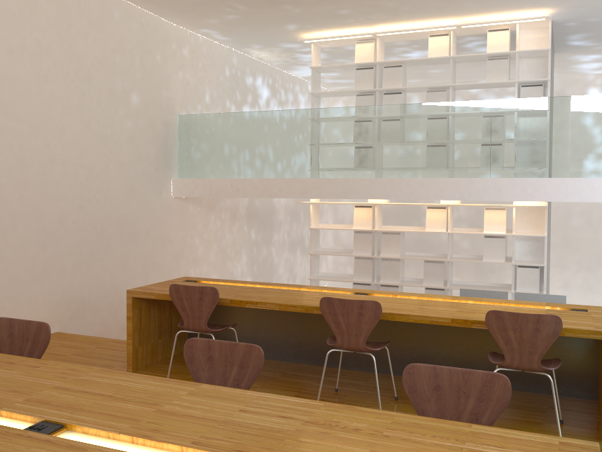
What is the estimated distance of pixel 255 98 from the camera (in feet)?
30.7

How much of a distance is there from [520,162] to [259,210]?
456cm

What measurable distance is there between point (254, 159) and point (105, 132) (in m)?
1.68

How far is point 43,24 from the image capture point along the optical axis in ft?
18.1

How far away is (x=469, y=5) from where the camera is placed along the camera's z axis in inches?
258

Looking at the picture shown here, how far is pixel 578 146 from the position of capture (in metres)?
5.79

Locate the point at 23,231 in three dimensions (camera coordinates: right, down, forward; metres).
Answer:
(-2.42, 0.05, 5.40)

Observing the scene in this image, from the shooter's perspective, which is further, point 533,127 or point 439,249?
point 439,249

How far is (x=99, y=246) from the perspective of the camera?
6289 mm

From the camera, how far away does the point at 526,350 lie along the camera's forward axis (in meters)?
3.35

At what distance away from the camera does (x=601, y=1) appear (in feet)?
20.9

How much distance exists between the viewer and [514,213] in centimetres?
708

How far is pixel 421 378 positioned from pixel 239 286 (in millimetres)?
2563

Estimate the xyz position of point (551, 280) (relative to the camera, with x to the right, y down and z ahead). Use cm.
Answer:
(435, 95, 1084)

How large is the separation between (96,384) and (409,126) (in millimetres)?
4743

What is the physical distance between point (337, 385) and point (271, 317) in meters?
0.95

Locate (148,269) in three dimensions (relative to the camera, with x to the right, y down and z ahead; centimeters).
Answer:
(-174, 49, 705)

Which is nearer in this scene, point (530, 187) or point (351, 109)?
point (530, 187)

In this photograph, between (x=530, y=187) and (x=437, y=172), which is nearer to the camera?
(x=530, y=187)

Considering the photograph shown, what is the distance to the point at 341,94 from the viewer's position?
800cm

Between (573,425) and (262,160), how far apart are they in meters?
4.43

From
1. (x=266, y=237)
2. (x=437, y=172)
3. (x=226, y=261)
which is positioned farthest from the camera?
(x=266, y=237)

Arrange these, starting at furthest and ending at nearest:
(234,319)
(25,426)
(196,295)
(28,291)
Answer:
(28,291), (234,319), (196,295), (25,426)
